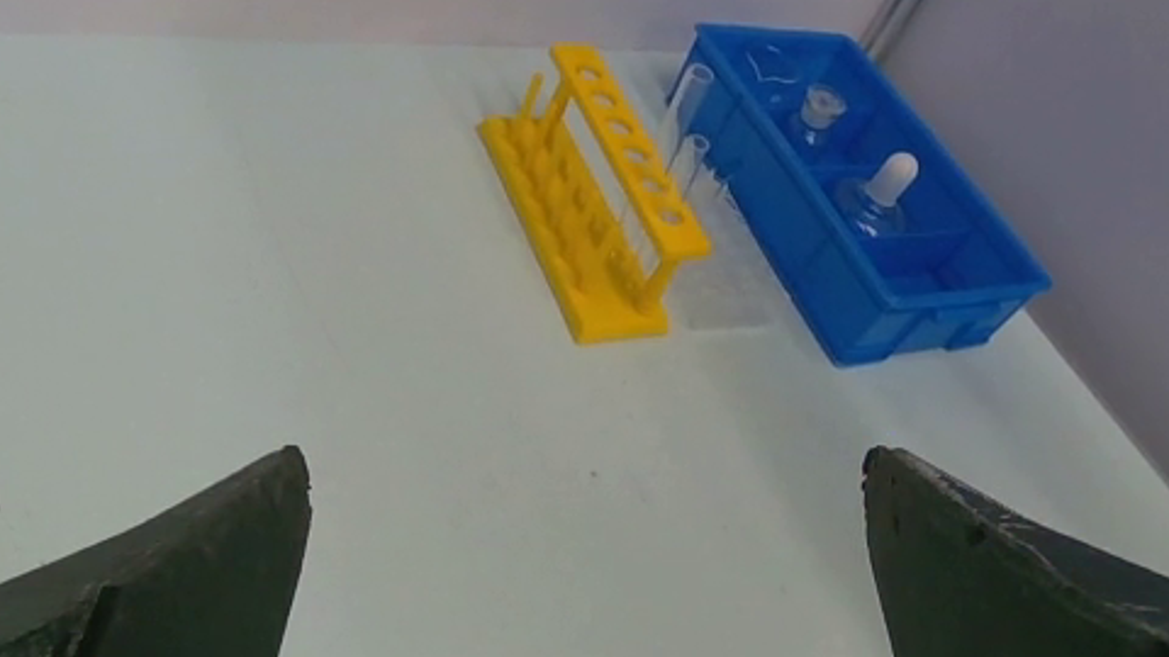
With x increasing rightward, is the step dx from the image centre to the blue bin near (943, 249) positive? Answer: yes
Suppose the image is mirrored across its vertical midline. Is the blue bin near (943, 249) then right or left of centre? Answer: left
